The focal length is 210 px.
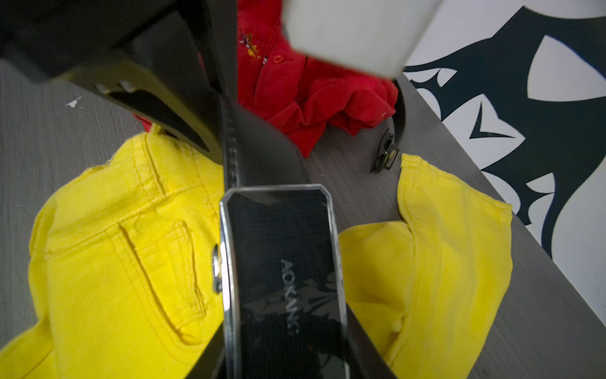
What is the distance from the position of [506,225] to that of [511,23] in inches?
11.96

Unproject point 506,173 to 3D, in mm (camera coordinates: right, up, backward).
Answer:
(398, 31, -395)

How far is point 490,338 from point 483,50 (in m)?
0.435

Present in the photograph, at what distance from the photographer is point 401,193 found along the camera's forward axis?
0.325 m

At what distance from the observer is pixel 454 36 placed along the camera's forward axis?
0.412 metres

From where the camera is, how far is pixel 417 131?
0.415 m

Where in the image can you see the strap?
(259, 150)

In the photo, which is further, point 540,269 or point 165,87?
point 540,269

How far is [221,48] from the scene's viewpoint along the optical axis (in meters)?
0.095

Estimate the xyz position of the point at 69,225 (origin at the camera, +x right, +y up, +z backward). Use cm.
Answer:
(-15.0, -2.2, -14.2)

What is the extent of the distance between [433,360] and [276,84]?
307 mm

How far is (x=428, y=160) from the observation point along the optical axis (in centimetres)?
38.4

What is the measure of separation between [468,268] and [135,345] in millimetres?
350

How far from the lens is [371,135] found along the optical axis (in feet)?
1.230

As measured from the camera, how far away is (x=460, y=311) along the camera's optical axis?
0.235 metres

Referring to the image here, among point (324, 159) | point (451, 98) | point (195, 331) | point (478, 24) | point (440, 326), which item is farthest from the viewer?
point (451, 98)

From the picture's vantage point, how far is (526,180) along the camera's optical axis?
0.375 m

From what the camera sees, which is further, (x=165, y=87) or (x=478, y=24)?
(x=478, y=24)
